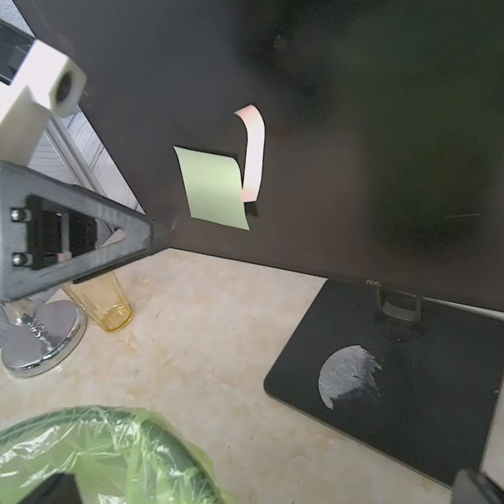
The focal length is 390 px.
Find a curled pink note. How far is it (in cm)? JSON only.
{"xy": [250, 116], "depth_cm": 29.8}
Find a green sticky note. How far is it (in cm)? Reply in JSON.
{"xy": [212, 173], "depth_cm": 36.6}
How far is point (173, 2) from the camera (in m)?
0.266
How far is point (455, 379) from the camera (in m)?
0.428
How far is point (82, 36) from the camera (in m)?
0.331
